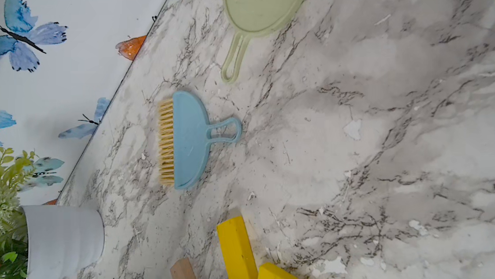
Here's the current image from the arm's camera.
0.09m wide hole, the white pot seen at (64, 229) pass or not
No
Which is farther from the spot the photo was taken from, the white pot seen at (64, 229) or the tan block seen at (181, 269)?
The white pot
What distance is there between the tan block seen at (181, 269) and the white pot seen at (64, 229)? A rough figure will do.
0.25m
